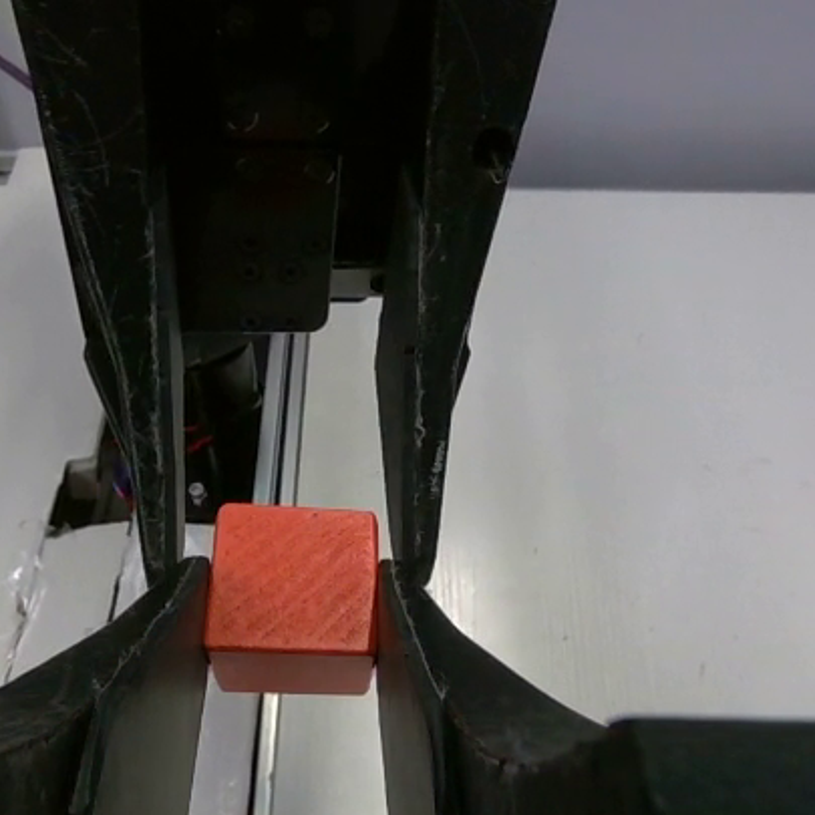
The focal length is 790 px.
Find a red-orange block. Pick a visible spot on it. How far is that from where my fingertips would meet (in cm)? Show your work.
Where the fingertips would meet: pixel (292, 578), depth ≈ 14.9 cm
Red-orange block: pixel (294, 568), depth ≈ 14.1 cm
Forward = object depth - fingertip depth = 14.1 - 14.9 = -0.8 cm
Right of the fingertips ≈ 0.1 cm
Down from the fingertips ≈ -0.3 cm
Total distance = sqrt(forward^2 + right^2 + down^2) = sqrt((-0.8)^2 + 0.1^2 + (-0.3)^2) = 0.9 cm
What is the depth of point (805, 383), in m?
0.56
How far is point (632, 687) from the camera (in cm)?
44.1
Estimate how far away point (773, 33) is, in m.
0.61
